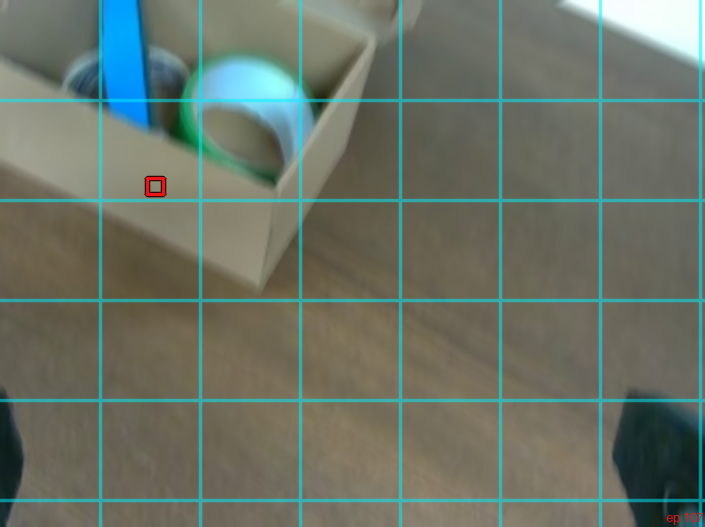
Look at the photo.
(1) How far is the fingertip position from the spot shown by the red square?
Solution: 26.5cm.
